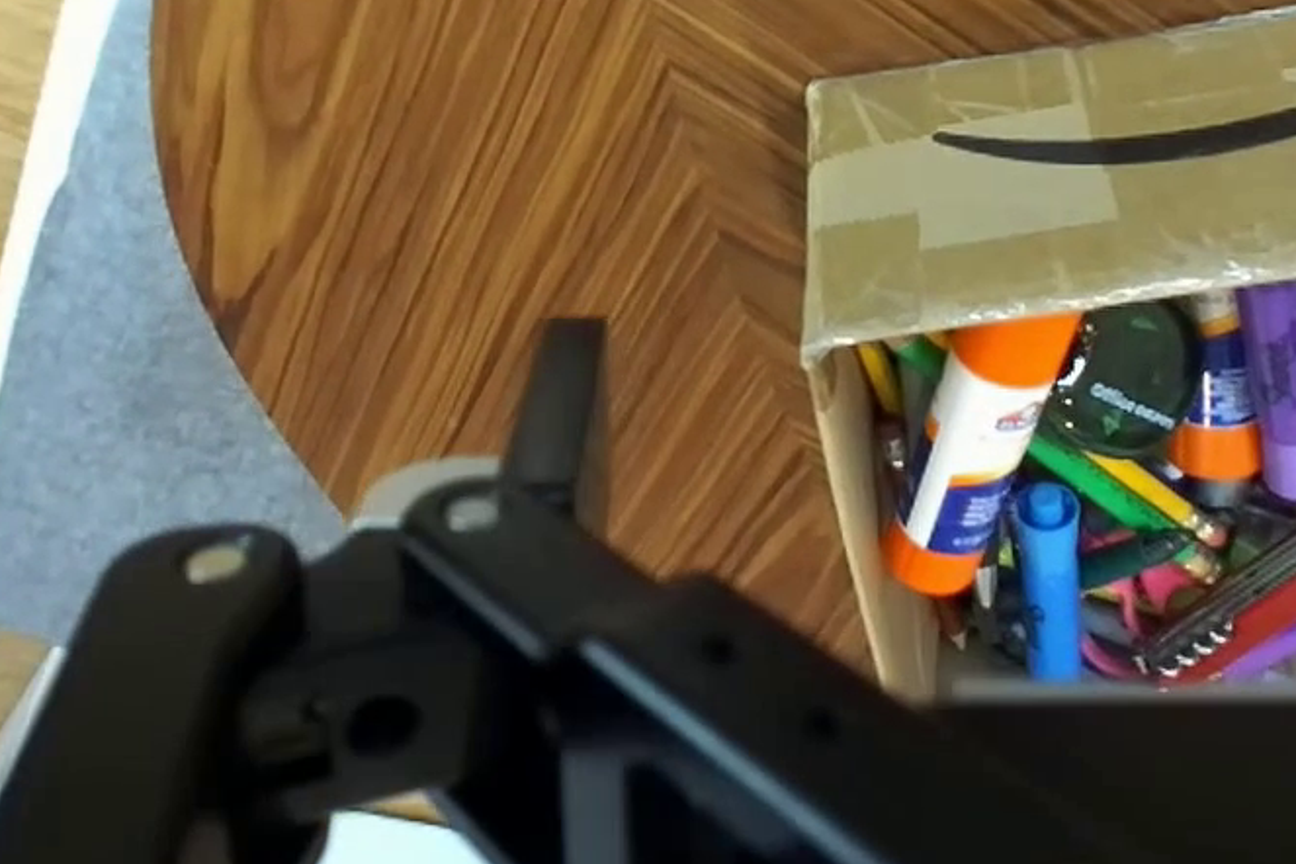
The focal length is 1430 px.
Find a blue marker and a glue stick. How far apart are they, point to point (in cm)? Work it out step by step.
Blue marker: at (1048, 583), depth ~ 42.3 cm
Glue stick: at (982, 452), depth ~ 35.7 cm
Offset across the image ~ 5.9 cm
Depth offset = 42.3 - 35.7 = 6.6 cm
Distance = sqrt(offset across the image**2 + depth offset**2) = sqrt(5.9**2 + 6.6**2) = 8.9 cm
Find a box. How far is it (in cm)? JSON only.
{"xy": [1187, 178], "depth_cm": 33.2}
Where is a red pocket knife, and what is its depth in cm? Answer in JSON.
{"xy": [1265, 608], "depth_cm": 42.3}
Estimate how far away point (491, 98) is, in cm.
41.0
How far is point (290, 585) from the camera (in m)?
0.107
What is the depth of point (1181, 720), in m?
0.094
